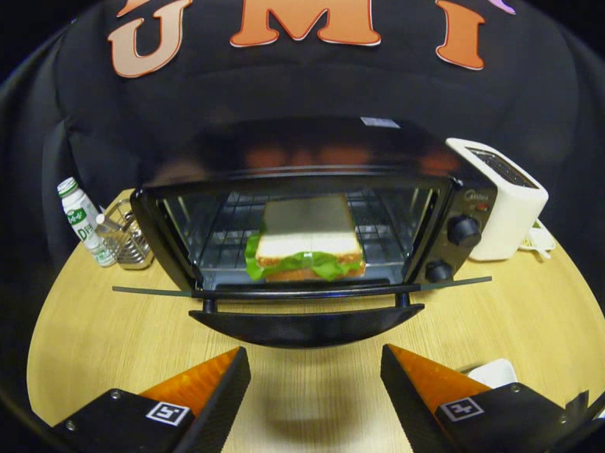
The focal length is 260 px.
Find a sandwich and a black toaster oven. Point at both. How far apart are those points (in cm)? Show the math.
Sandwich: at (305, 248), depth: about 21.0 cm
Black toaster oven: at (375, 162), depth: about 18.5 cm
Difference in the image plane: about 9.4 cm
Depth difference = 21.0 - 18.5 = 2.5 cm
Straight-line distance = sqrt(difference in the image plane^2 + depth difference^2) = sqrt(9.4^2 + 2.5^2) = 9.7 cm
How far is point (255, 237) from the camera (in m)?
0.230
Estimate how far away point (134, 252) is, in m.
0.320
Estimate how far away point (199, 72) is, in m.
0.419
